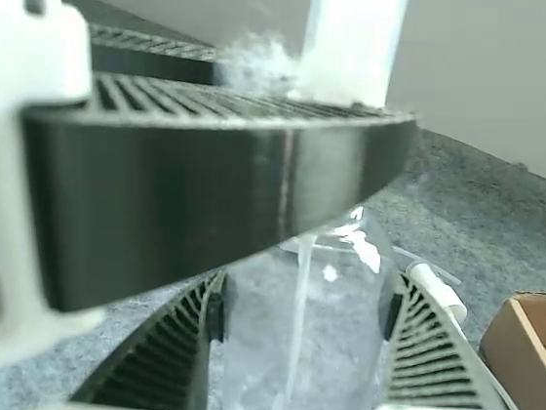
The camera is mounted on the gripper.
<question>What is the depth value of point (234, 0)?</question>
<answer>0.507 m from the camera.</answer>
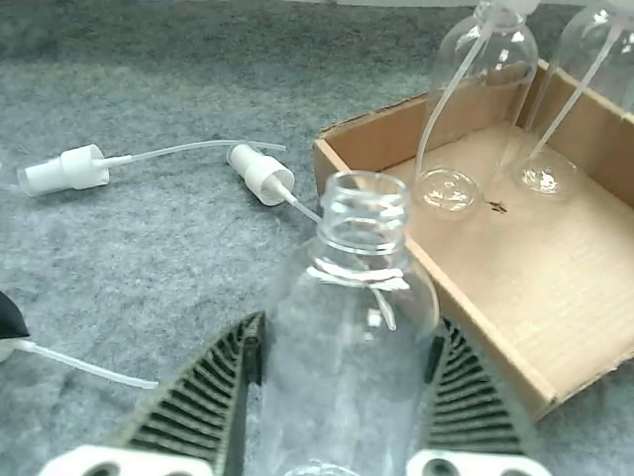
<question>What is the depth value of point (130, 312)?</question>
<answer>0.208 m from the camera.</answer>
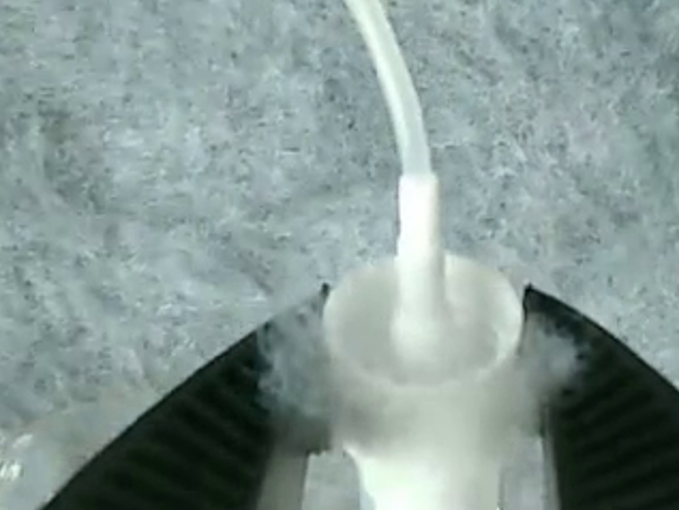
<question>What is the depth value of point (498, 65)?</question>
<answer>0.166 m from the camera.</answer>
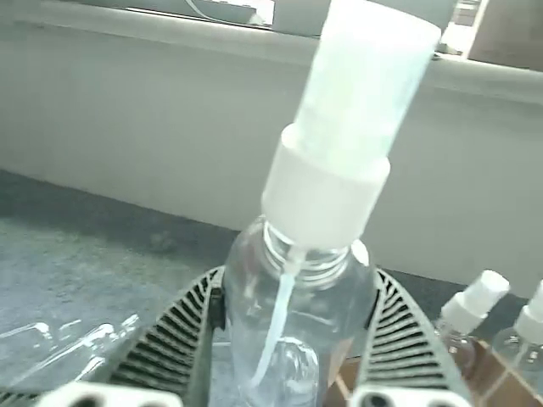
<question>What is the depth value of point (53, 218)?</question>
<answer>0.528 m from the camera.</answer>
